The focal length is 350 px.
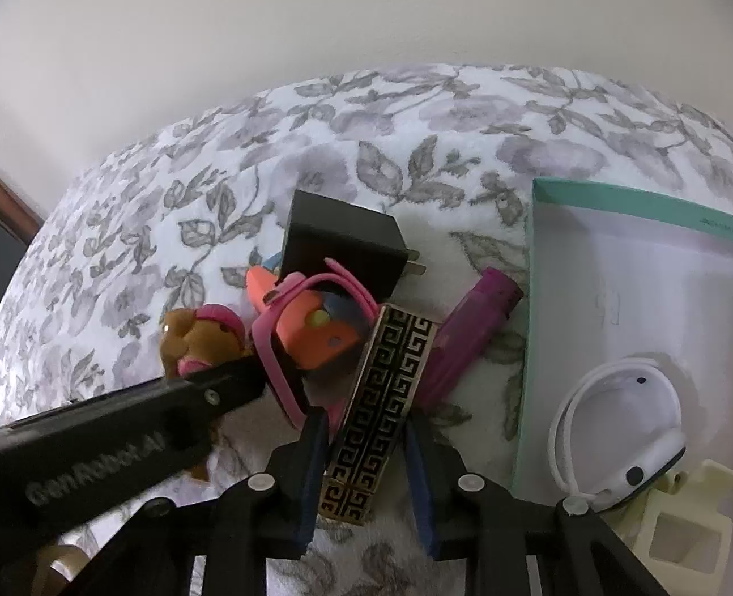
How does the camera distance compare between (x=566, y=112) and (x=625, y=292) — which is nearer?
(x=625, y=292)

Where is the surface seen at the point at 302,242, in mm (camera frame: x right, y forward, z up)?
(-25, 132, 22)

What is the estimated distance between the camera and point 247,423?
5.97 inches

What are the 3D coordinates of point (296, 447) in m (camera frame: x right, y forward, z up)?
(-0.020, 0.093, -0.043)

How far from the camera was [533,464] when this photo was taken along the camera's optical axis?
10.8 cm

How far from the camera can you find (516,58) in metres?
0.263

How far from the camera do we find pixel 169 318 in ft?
0.456

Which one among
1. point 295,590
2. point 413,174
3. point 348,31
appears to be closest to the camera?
point 295,590

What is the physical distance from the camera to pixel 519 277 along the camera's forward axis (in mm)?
153

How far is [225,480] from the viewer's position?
5.46 inches

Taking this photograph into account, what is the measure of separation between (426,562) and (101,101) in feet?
2.477

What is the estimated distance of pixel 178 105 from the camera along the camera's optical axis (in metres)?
0.415

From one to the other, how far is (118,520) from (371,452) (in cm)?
17.3

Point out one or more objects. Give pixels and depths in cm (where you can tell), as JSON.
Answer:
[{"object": "white band", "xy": [616, 430]}, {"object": "black-and-gold patterned case", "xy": [381, 413], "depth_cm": 11.3}, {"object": "magenta tube", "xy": [469, 328], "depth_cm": 13.8}, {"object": "teal-rimmed tray", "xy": [656, 209]}]

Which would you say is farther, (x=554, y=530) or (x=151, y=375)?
(x=151, y=375)

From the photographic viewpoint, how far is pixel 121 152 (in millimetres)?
473

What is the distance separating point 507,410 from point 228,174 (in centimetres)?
27.6

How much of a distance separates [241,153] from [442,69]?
205 millimetres
